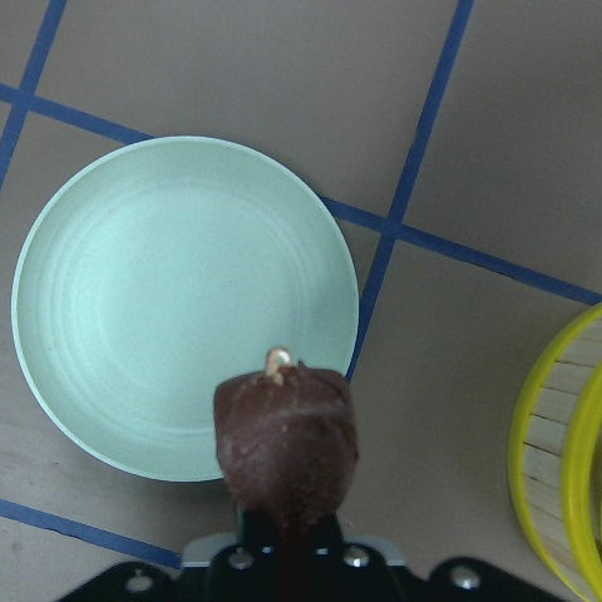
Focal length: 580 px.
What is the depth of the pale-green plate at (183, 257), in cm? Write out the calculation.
True span: about 19.8 cm
Edges: (46, 411), (308, 189)
Span in the image = sqrt((308 - 46)^2 + (411 - 189)^2) = 343 px
Distance = focal length * true span / span in the image = 580 * 19.8 / 343 = 33.5 cm
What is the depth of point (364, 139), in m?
0.367
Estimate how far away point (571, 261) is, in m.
0.376
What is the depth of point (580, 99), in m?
0.377
